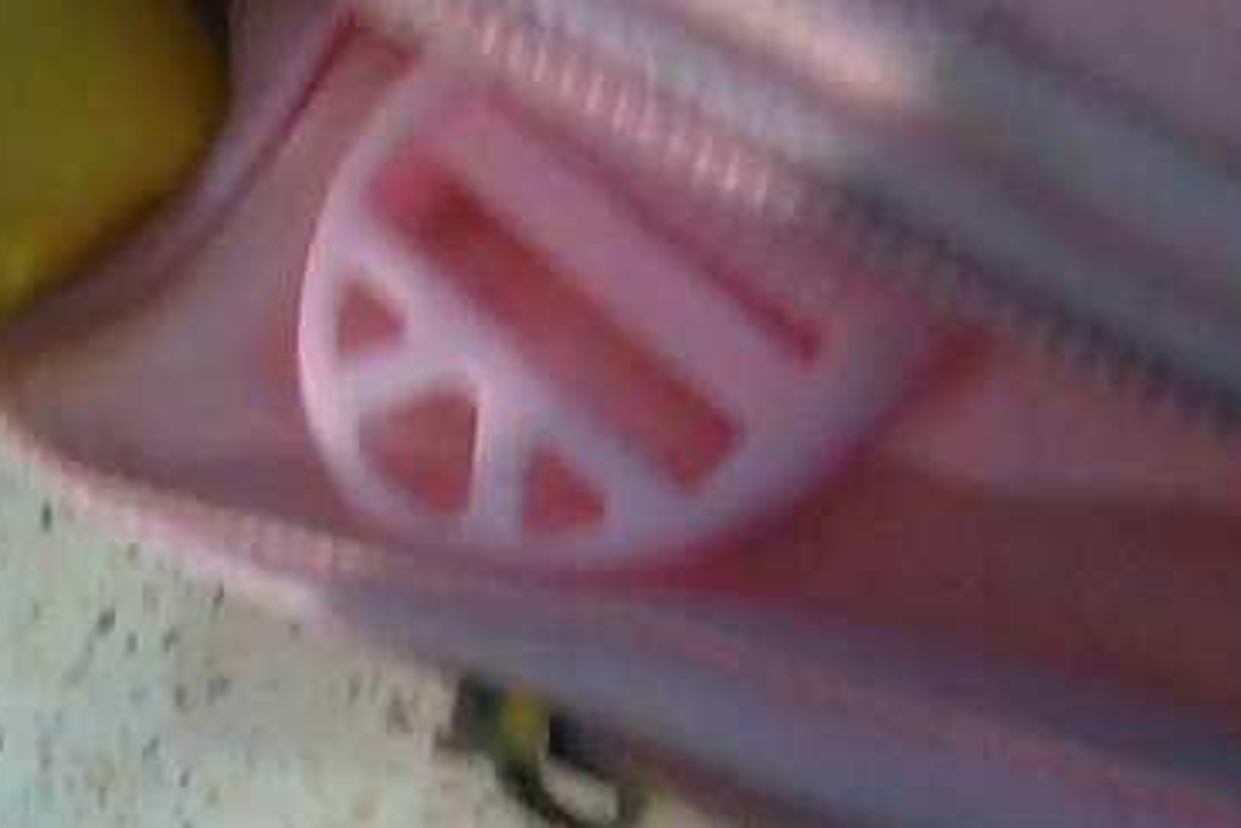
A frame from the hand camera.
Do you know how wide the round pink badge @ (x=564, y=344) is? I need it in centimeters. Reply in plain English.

The width across the round pink badge @ (x=564, y=344) works out to 1.9 cm.

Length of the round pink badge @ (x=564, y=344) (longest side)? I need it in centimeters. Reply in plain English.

Judging from the image, the round pink badge @ (x=564, y=344) is about 2.8 cm long.

